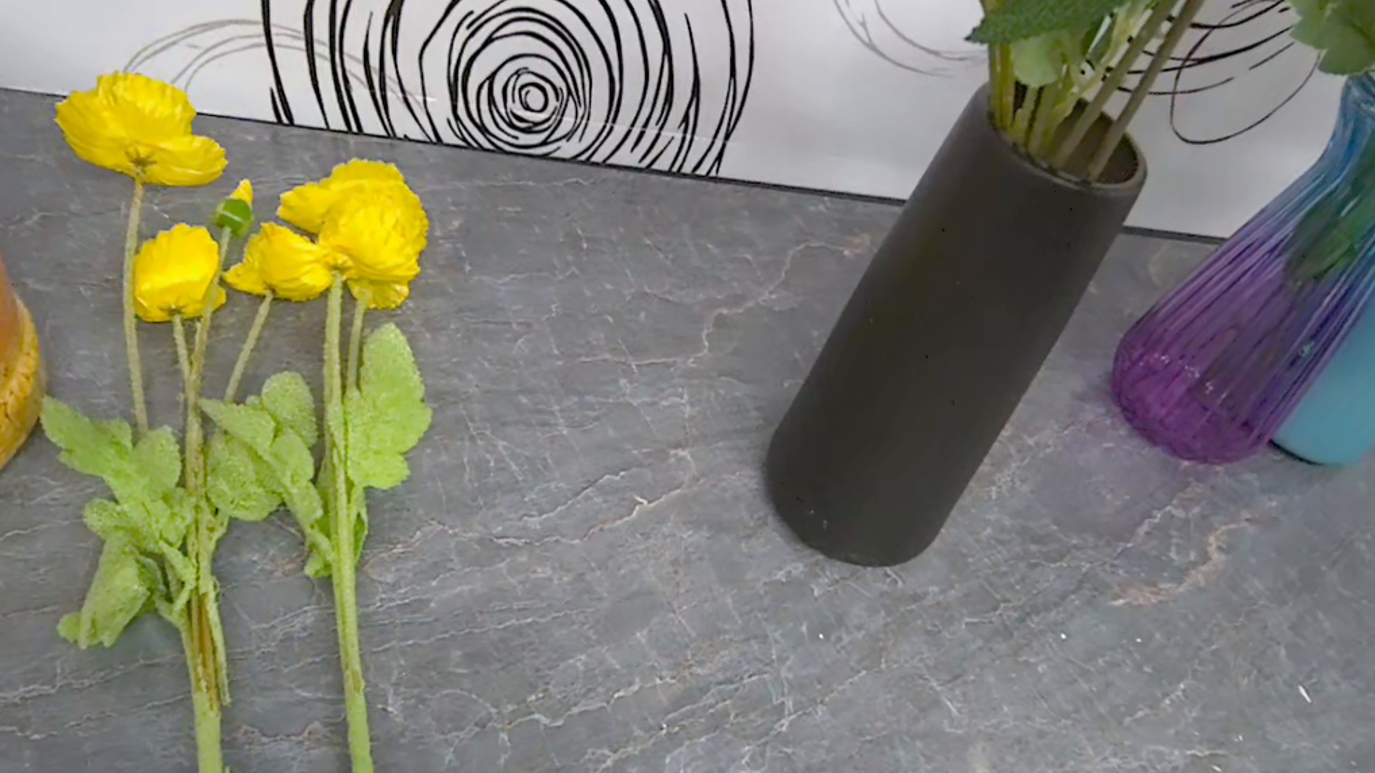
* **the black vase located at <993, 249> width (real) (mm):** 81
